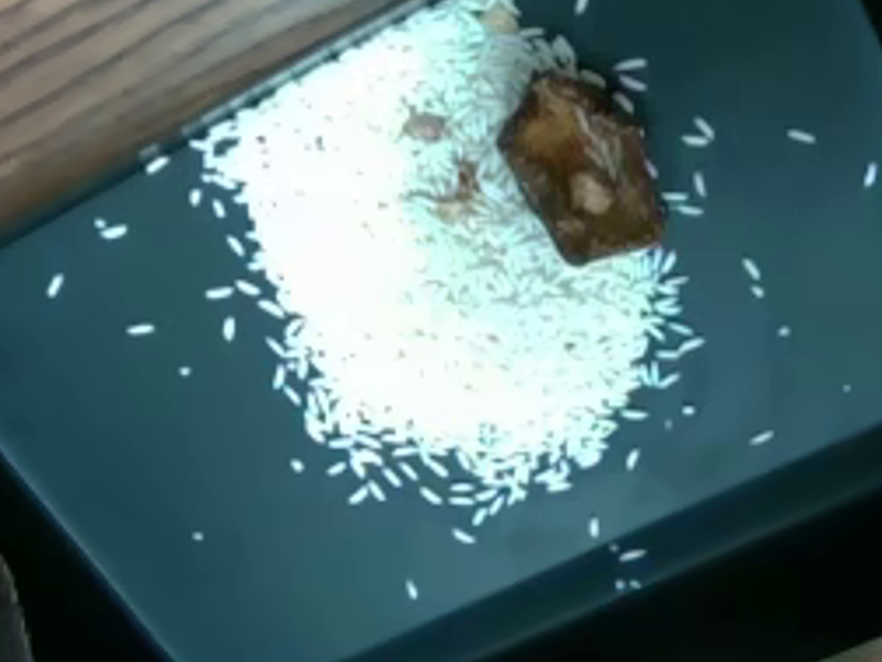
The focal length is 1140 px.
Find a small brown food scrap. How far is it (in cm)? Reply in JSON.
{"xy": [575, 152], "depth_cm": 25.0}
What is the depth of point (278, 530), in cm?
30.8
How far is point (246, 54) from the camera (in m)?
0.266
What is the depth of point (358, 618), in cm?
31.9
